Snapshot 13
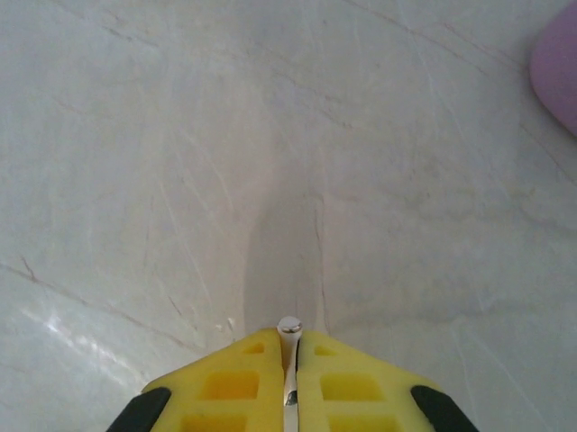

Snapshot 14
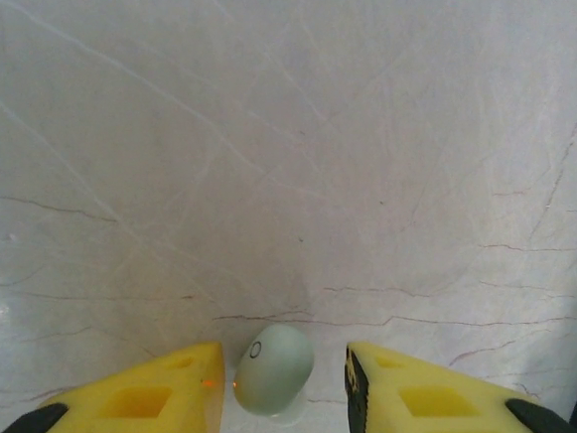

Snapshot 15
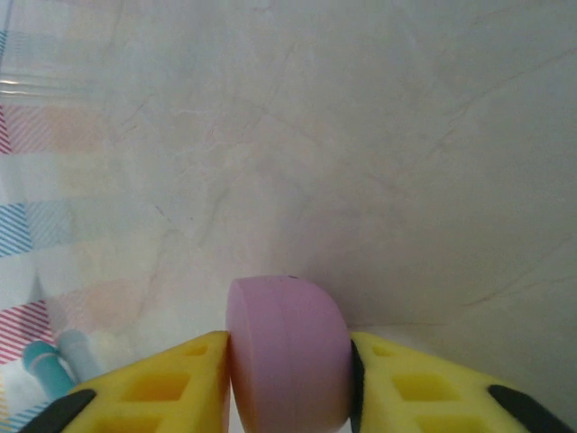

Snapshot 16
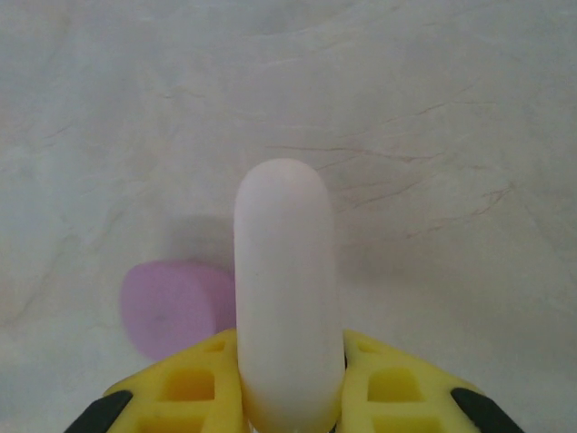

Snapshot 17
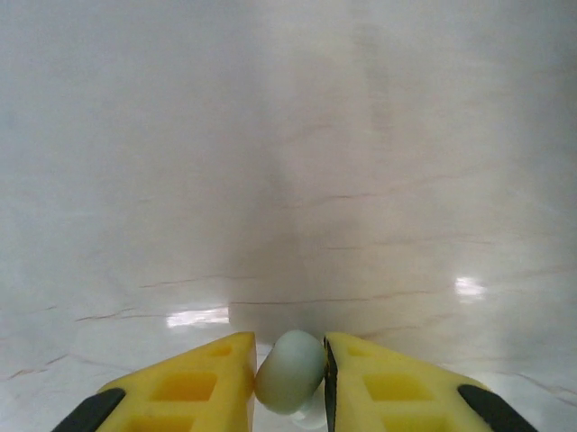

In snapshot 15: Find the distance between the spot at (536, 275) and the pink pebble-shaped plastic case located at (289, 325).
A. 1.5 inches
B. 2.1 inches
B
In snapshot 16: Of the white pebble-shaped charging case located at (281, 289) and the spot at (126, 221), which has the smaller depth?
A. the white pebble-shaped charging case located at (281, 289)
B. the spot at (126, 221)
A
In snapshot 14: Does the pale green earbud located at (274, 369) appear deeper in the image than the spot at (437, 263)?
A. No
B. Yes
A
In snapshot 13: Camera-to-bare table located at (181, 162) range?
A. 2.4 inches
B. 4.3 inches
B
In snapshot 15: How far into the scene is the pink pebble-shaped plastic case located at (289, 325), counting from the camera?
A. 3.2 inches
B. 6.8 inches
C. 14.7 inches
A
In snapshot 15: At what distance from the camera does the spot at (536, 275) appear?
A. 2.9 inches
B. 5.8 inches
A
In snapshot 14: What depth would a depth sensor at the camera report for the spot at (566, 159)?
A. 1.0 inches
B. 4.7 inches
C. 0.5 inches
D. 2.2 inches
B
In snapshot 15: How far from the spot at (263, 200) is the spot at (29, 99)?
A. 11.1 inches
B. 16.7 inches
B
